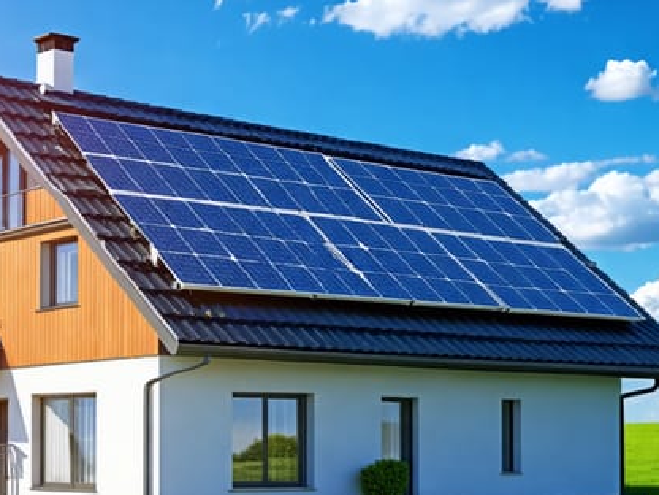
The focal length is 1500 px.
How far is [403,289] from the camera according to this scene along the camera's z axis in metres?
27.0

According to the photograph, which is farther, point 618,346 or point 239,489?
point 618,346

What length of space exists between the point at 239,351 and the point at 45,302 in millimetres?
4905

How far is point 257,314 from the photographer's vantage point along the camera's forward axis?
24.0 metres

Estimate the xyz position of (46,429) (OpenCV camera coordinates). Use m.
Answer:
(-4.94, 3.18, 25.87)

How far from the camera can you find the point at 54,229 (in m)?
26.0

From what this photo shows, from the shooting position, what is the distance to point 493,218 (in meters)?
33.4

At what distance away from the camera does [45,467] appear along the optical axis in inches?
1015

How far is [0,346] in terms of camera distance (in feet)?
89.2

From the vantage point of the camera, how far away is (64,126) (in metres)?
26.9

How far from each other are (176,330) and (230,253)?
2793 millimetres

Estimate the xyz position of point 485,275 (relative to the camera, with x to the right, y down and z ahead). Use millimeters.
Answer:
(3037, 543, 29629)

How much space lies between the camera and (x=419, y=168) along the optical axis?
34665 mm

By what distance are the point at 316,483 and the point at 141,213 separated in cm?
535

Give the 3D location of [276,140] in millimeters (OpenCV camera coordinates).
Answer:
(-1130, -2275, 31846)

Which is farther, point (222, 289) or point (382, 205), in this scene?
point (382, 205)

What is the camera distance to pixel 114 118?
95.0ft

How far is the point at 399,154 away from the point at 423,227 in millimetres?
5303

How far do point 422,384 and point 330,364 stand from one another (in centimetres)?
236

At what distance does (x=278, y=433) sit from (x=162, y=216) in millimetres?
4096
